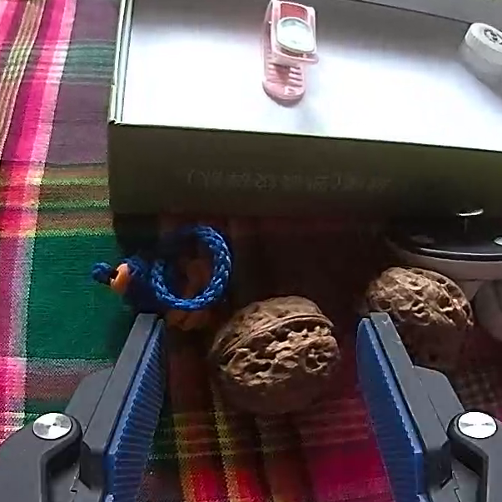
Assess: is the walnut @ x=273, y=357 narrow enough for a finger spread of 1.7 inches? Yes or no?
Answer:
Yes.
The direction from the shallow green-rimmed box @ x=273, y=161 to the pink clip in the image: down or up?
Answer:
Up.
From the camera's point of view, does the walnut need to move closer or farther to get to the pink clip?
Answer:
Farther.
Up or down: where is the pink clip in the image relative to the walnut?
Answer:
Up.
